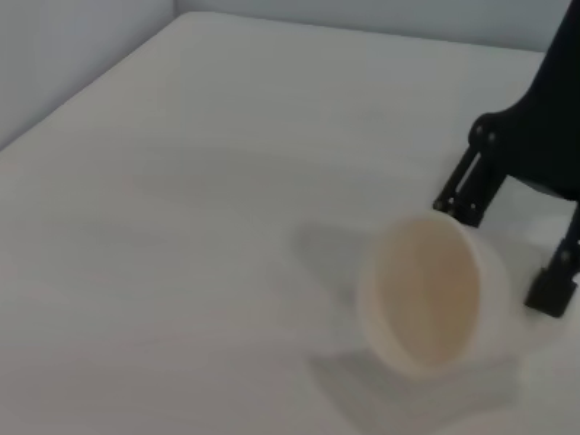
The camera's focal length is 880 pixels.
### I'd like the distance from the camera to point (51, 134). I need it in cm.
About 69.3 centimetres.

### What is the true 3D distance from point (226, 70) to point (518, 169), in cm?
Roughly 45.1 centimetres in a straight line.

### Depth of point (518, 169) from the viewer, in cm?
I'd estimate 43.0 centimetres.

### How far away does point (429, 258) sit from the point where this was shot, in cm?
Depth: 44.0 centimetres.

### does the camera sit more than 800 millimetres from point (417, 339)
No

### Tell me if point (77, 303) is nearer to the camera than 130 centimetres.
Yes

